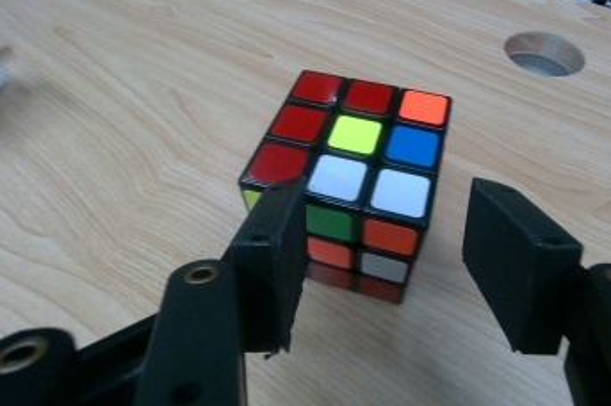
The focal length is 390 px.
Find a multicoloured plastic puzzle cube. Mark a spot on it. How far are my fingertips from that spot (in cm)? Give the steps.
Where the fingertips would meet: at (379, 214), depth ~ 11.2 cm
Multicoloured plastic puzzle cube: at (355, 134), depth ~ 10.4 cm
Ahead = object depth - fingertip depth = 10.4 - 11.2 = -0.8 cm
Right of the fingertips ~ -0.7 cm
Down from the fingertips ~ -2.2 cm
Total distance = sqrt(ahead**2 + right**2 + down**2) = sqrt((-0.8)**2 + (-0.7)**2 + (-2.2)**2) = 2.4 cm
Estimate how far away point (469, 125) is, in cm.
20.6
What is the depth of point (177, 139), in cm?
19.8
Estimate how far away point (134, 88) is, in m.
0.223
